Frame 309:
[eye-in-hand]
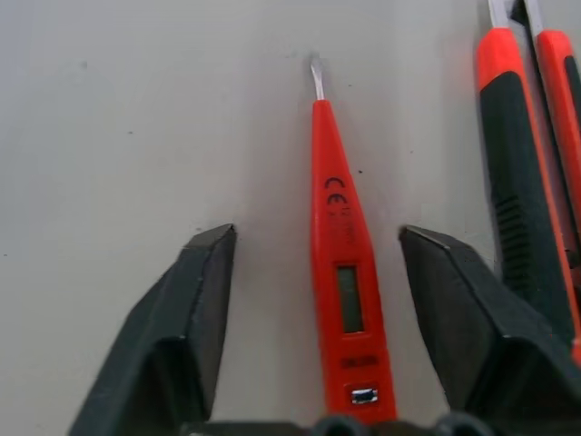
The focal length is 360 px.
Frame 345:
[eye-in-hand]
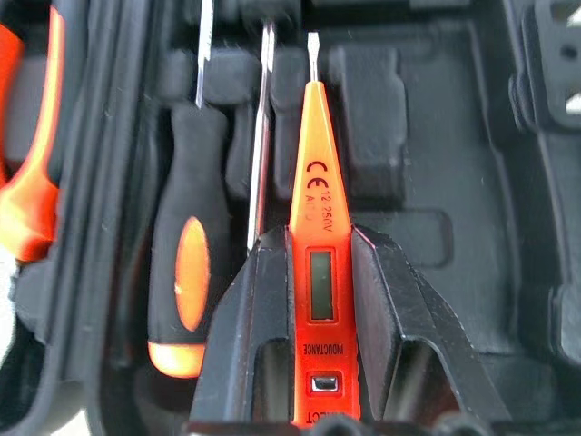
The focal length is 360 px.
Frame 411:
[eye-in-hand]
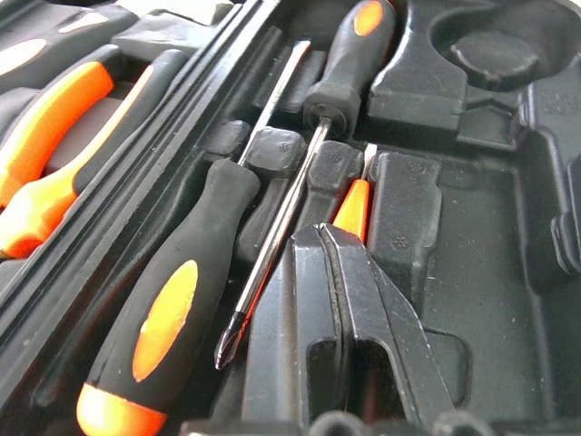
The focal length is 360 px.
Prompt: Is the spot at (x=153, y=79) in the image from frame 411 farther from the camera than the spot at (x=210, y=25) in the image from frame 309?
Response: yes

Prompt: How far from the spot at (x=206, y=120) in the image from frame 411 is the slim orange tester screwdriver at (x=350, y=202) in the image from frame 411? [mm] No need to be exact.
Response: 63 millimetres

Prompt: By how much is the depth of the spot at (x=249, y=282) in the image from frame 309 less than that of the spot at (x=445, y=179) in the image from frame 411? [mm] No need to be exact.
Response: 33 millimetres

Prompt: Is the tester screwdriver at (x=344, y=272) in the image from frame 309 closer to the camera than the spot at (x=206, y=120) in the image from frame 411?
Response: yes

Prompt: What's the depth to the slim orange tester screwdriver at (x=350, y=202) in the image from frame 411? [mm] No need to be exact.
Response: 111 millimetres

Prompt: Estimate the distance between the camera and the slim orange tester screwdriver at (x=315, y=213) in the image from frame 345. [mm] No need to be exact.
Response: 95 millimetres

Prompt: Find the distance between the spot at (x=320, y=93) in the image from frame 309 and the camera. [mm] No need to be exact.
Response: 114 millimetres

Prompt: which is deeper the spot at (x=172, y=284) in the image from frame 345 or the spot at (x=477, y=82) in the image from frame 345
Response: the spot at (x=477, y=82) in the image from frame 345

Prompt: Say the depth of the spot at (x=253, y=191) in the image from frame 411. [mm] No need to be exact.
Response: 117 millimetres

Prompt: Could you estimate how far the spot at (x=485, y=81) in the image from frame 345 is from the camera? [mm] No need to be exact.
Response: 120 millimetres

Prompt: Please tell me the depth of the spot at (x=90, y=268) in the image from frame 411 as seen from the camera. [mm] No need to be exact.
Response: 96 millimetres

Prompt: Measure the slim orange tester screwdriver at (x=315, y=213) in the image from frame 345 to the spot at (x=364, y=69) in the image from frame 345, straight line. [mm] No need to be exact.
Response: 52 millimetres

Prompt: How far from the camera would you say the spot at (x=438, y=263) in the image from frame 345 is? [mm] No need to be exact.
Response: 113 millimetres

